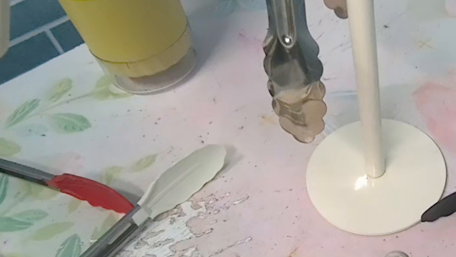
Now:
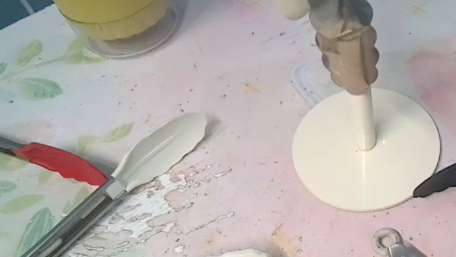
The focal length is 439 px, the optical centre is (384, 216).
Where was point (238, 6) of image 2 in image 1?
[254, 43]
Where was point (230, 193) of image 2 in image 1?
[248, 219]
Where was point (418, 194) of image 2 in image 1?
[425, 218]
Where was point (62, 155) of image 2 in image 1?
[91, 184]
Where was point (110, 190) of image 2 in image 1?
[135, 217]
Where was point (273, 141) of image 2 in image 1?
[287, 169]
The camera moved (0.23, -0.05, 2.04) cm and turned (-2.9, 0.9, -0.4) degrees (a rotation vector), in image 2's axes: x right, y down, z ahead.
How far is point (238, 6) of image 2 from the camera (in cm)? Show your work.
Match in image 1: (254, 43)
Lens distortion: small, but non-square pixels can throw off triangulation
Depth by eye ≈ 54.1 cm
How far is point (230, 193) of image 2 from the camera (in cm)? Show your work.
Match in image 1: (248, 219)
Lens distortion: small
Corrected for the turn = (248, 219) rotated by (2.9, -0.9, 0.4) degrees = (240, 196)
Parallax in x = 240 - 230 = 10 px
Pixels from centre = 240 - 384 = -144 px
Depth = (focal length · move right - pixels from centre · move ahead) / parallax = (439 · 0.23 - (-144) · 2.04) / 10 = (100.97 - (-293.76)) / 10 = 394.73 / 10 = 39.5 cm
